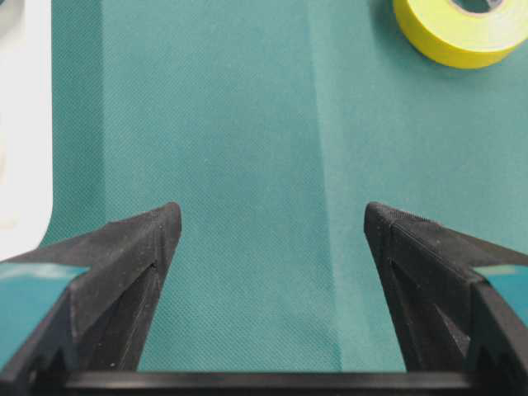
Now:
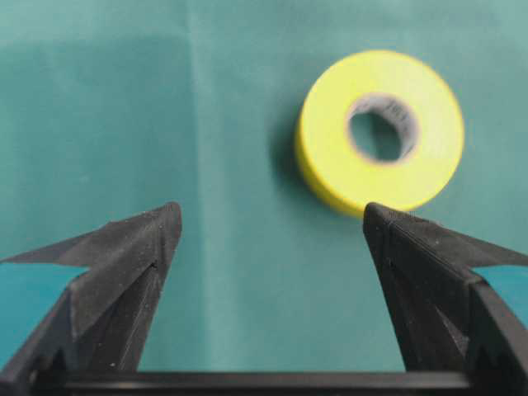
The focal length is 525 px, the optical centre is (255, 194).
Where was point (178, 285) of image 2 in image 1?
[293, 114]
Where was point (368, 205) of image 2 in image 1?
on the gripper
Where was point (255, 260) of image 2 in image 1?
[358, 98]
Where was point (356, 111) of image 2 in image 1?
out of view
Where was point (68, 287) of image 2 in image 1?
on the gripper
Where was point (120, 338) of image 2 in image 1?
on the gripper
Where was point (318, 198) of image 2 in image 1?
[414, 50]
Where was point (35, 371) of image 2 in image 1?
on the gripper
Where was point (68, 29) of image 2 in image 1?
out of view
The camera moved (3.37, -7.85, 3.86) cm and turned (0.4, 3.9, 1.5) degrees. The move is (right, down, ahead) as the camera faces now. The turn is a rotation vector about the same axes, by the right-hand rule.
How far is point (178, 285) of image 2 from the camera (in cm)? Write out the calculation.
In image 1: (293, 114)
Lens distortion: small
Corrected for the turn = (293, 114) rotated by (-0.4, -3.9, -1.5) degrees = (255, 117)
Shift in y = 117 − 285 = -168 px
Pixels from centre = 117 − 194 = -77 px
Depth = (focal length × move down − pixels from centre × move ahead) / shift = (525 × (-7.85) − (-77) × 3.86) / (-168) = (-4121.25 − (-297.22)) / (-168) = -3824.03 / (-168) = 22.8 cm
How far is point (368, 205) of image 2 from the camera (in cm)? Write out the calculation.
In image 1: it moves with the camera, so can't triangulate
Depth ≈ 15.8 cm
